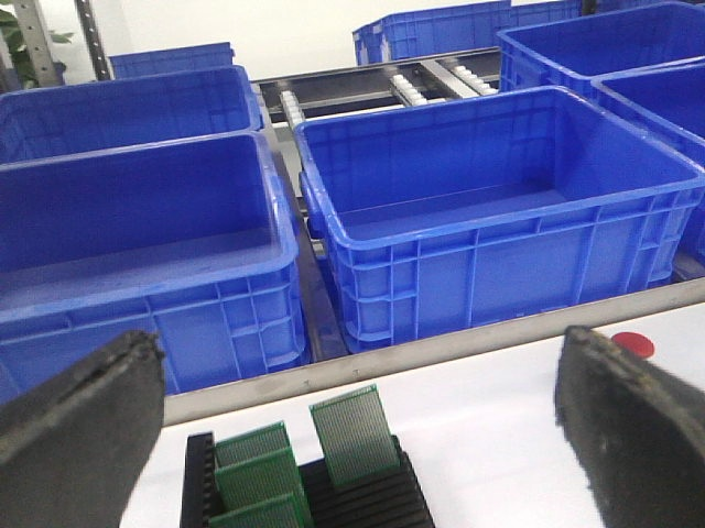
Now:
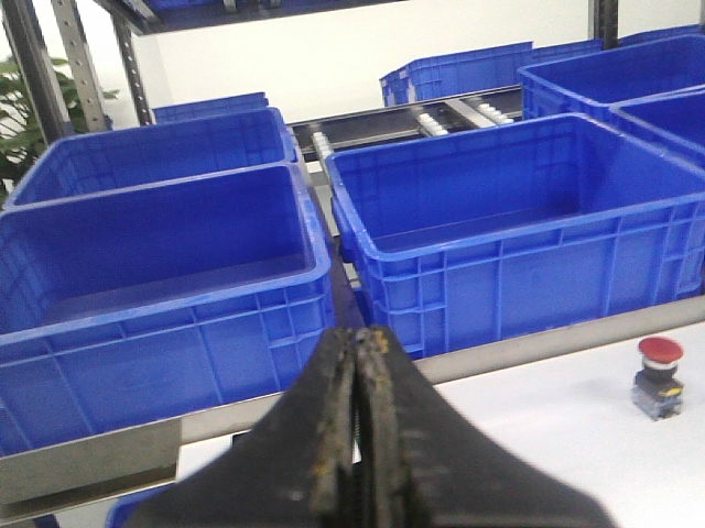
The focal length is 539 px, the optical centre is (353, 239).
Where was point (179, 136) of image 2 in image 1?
[135, 94]
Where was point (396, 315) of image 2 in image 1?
[365, 303]
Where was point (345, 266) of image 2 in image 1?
[312, 243]
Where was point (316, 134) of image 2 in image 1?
[285, 93]
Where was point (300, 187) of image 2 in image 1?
[266, 161]
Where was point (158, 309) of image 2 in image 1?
[108, 299]
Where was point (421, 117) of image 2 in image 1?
[395, 78]
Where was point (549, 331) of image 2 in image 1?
[520, 319]
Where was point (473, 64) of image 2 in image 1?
[450, 22]
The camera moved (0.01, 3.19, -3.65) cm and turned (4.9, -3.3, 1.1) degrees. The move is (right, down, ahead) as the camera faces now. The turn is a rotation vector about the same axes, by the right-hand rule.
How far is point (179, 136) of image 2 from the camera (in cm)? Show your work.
Same point in image 1: (135, 94)
Lens distortion: small
Without the rotation = (135, 94) rotated by (-4.9, 3.3, -1.1) degrees = (172, 149)
Shift in y = 149 − 136 = 13 px
Pixels from centre = 149 − 239 = -90 px
Depth = (focal length × move down − pixels from centre × move ahead) / shift = (539 × 3.19 − (-90) × (-3.65)) / 13 = (1719.41 − 328.5) / 13 = 1390.91 / 13 = 107.0 cm
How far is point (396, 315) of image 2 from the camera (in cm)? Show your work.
Same point in image 1: (365, 303)
Lens distortion: small
Without the rotation = (365, 303) rotated by (-4.9, 3.3, -1.1) degrees = (398, 350)
Shift in y = 350 − 315 = 35 px
Pixels from centre = 350 − 239 = 111 px
Depth = (focal length × move down − pixels from centre × move ahead) / shift = (539 × 3.19 − 111 × (-3.65)) / 35 = (1719.41 − (-405.15)) / 35 = 2124.56 / 35 = 60.7 cm
